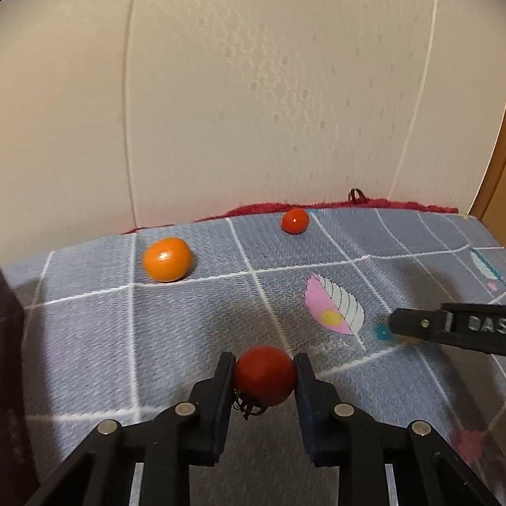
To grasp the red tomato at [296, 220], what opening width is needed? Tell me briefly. Roughly 1.2 inches.
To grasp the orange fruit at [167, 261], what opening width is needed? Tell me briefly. I'd put it at 1.5 inches.
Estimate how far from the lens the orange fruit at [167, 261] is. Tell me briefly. Roughly 7.5 inches from the viewpoint.
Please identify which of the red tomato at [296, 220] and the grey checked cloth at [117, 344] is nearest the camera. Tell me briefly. The grey checked cloth, by the look of it.
